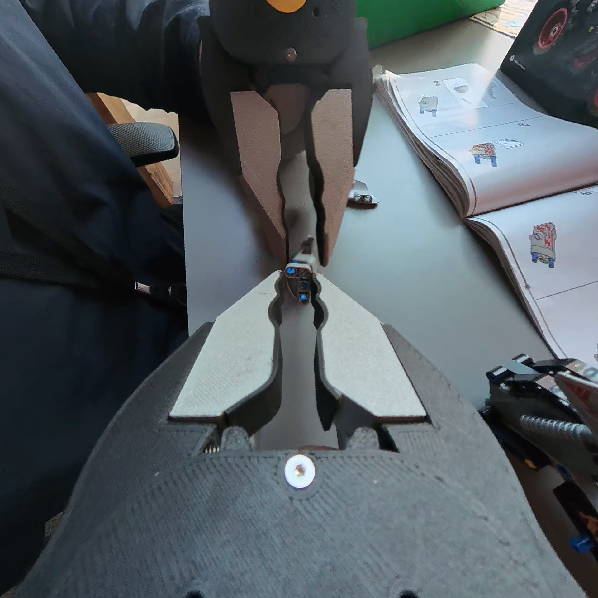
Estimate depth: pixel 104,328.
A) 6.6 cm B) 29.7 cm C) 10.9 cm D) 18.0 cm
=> D
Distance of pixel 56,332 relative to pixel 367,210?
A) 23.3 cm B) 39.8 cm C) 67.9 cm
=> A
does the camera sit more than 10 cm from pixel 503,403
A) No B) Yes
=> B
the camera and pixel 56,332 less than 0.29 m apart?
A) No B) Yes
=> B
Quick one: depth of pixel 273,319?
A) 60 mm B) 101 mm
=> B
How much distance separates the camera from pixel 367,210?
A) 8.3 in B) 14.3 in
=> A
